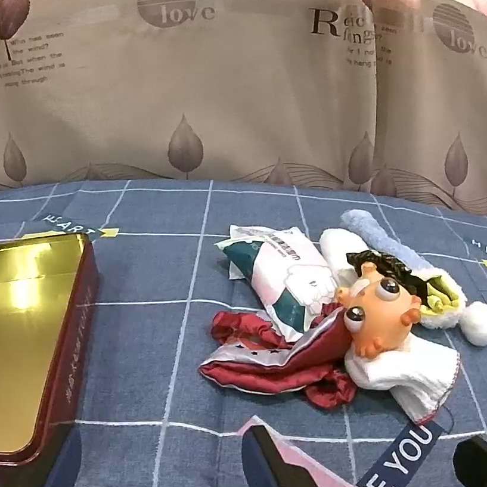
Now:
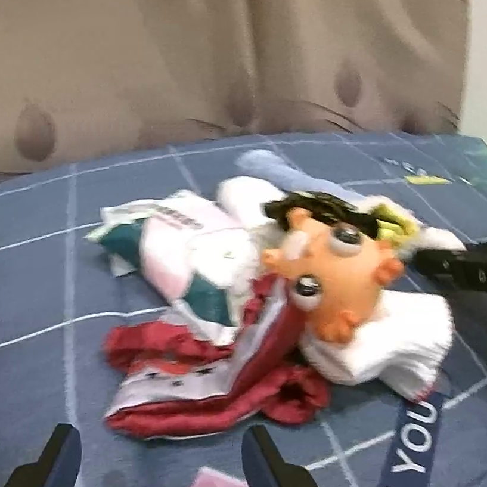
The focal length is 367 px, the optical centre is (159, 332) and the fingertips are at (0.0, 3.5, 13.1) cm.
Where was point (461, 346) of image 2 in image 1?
[471, 400]
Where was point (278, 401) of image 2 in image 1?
[317, 390]
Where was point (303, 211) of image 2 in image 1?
[372, 265]
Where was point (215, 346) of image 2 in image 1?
[286, 341]
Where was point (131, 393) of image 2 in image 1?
[222, 353]
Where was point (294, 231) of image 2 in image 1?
[363, 278]
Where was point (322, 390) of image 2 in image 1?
[350, 391]
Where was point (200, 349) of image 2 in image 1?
[276, 340]
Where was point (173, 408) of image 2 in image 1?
[247, 369]
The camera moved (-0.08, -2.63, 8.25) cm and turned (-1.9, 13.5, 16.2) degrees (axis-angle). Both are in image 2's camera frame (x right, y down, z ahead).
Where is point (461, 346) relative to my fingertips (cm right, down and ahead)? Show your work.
Match in image 1: (471, 400)
Lens distortion: too large to triangulate
Estimated depth ≈ 18.3 cm
Right of the camera ≈ 20.1 cm
Down from the camera ≈ 0.9 cm
Offset = (right, down, depth) - fingertips = (20.1, 0.9, 18.3) - (0.0, 3.5, 13.1) = (20.1, -2.6, 5.2) cm
Would closing now pinch that exact spot? no
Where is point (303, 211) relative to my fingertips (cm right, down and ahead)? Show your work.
Match in image 1: (372, 265)
Lens distortion: too large to triangulate
Estimated depth ≈ 18.9 cm
Right of the camera ≈ 8.2 cm
Down from the camera ≈ -6.9 cm
Offset = (right, down, depth) - fingertips = (8.2, -6.9, 18.9) - (0.0, 3.5, 13.1) = (8.2, -10.4, 5.8) cm
Would closing now pinch that exact spot? no
